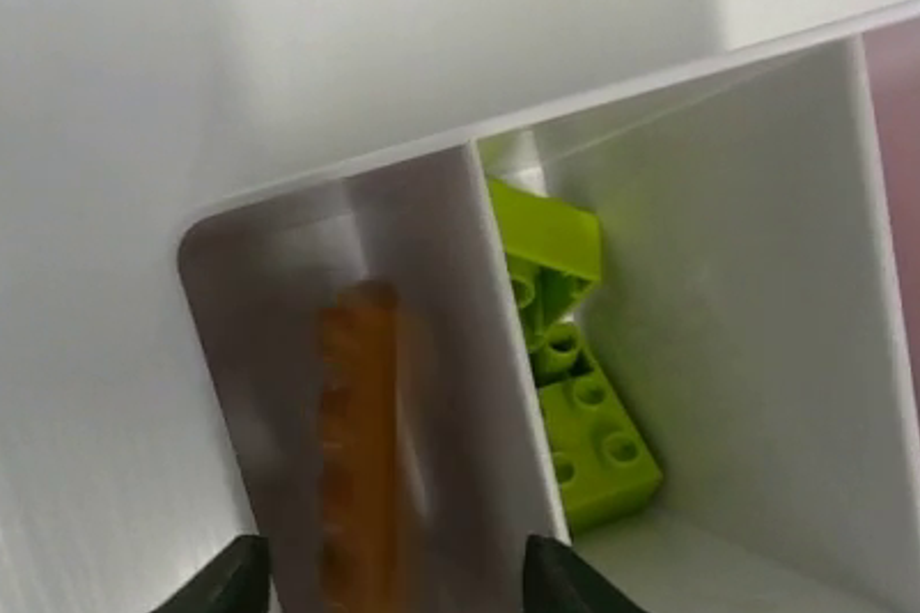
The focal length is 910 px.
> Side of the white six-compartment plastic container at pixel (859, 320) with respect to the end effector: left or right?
right
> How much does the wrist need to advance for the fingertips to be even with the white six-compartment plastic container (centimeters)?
2.0
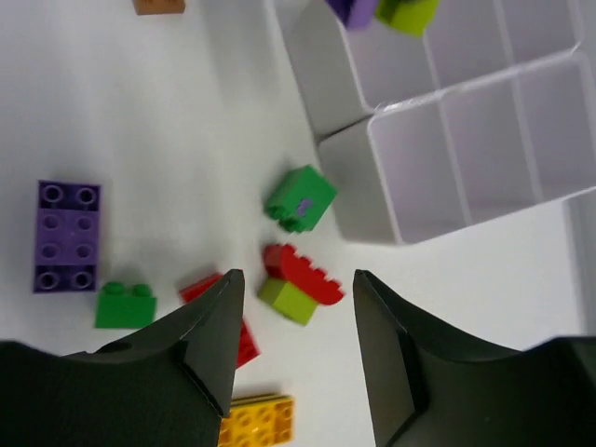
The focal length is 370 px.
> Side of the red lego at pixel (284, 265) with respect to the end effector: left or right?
left
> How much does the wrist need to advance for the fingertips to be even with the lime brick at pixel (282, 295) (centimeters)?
5.0
